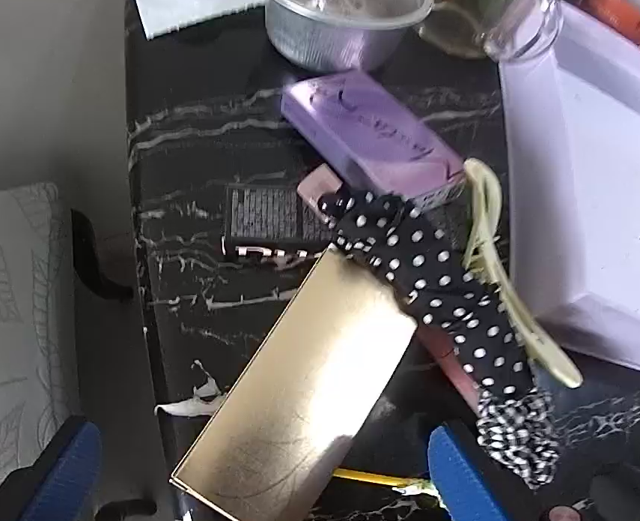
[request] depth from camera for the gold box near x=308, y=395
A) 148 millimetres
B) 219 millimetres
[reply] A)
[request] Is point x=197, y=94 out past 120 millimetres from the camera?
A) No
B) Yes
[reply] B)
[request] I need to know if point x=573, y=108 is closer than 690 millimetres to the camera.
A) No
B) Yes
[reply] B)
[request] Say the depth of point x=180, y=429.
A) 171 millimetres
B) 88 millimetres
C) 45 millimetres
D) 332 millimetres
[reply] A)
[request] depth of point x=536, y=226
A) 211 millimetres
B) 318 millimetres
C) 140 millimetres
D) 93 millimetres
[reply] A)
